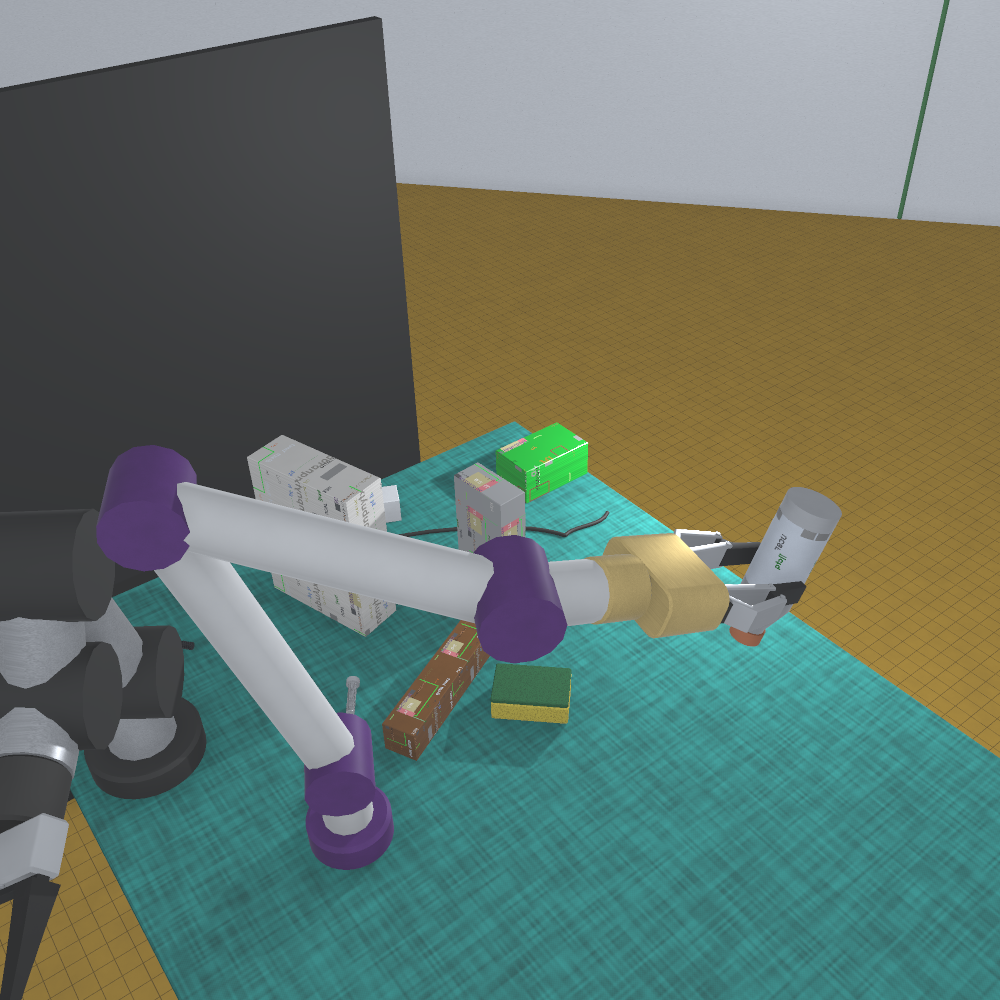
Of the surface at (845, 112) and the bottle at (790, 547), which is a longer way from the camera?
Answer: The surface at (845, 112).
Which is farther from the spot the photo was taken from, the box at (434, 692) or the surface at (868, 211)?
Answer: The surface at (868, 211).
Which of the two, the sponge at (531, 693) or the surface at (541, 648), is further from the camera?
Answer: The sponge at (531, 693).
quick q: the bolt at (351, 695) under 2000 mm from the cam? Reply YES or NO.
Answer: YES.
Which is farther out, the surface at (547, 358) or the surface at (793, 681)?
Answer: The surface at (547, 358).
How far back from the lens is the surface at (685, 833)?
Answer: 1039 mm.
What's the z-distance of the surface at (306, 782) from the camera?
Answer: 945 mm.
